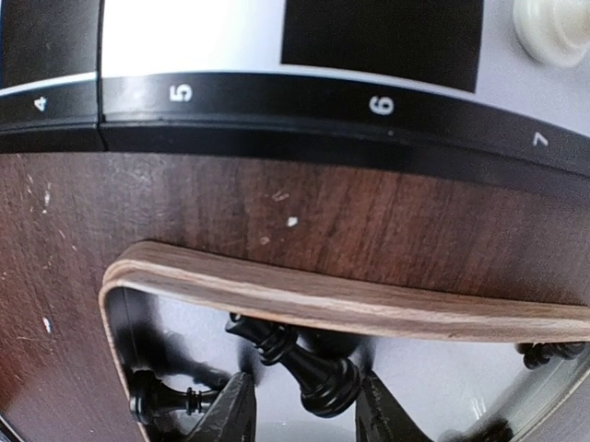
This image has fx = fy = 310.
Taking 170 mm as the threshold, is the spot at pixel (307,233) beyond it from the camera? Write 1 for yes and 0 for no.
0
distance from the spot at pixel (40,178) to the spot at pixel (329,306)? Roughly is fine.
Around 88 mm.
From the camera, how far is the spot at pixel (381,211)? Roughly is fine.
Around 69 mm.
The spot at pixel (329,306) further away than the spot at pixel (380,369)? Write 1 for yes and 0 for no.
0
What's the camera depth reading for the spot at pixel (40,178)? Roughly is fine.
Around 69 mm.
